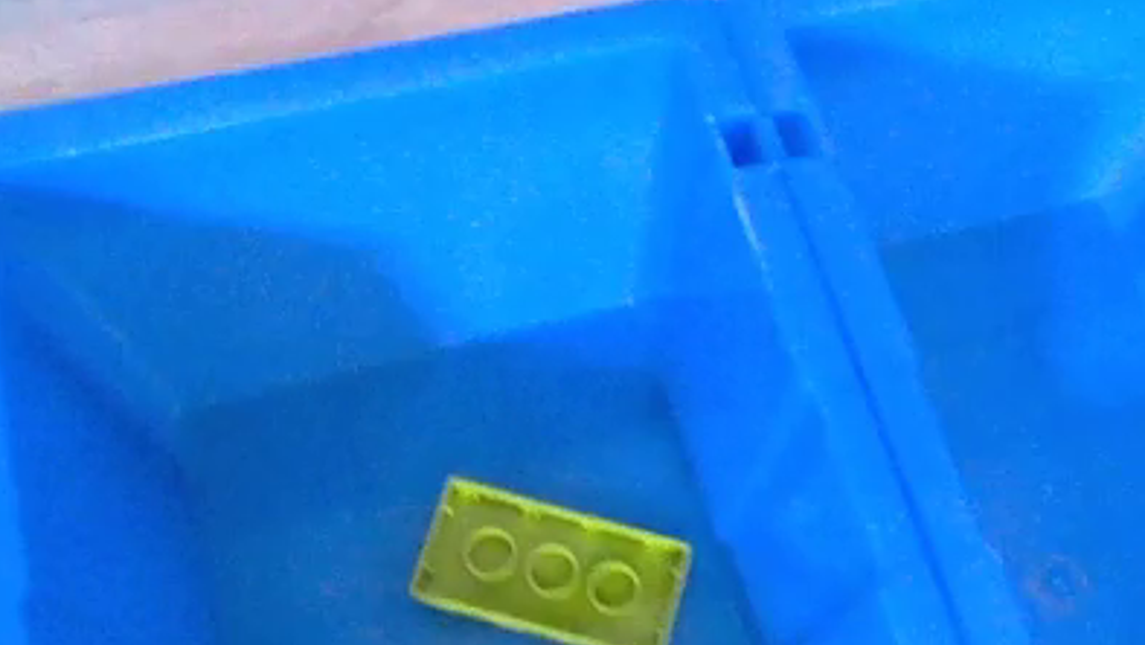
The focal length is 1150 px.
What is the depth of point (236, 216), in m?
0.23
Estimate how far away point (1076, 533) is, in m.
0.32
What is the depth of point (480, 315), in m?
0.30
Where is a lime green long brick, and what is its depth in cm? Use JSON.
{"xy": [515, 562], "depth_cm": 28.6}
